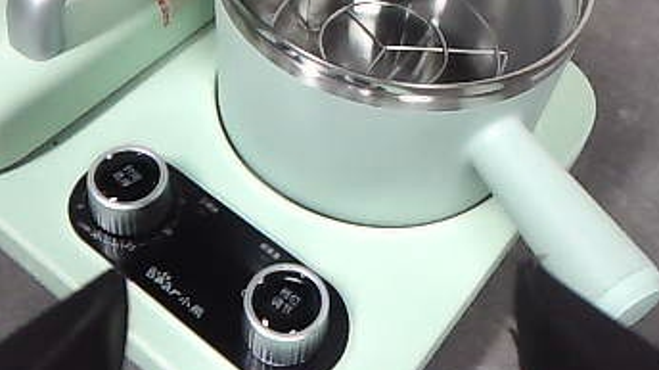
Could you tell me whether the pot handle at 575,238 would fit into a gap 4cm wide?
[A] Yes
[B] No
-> A
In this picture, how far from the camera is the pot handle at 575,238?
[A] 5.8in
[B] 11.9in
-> B
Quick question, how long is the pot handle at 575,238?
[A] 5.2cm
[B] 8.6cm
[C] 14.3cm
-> B
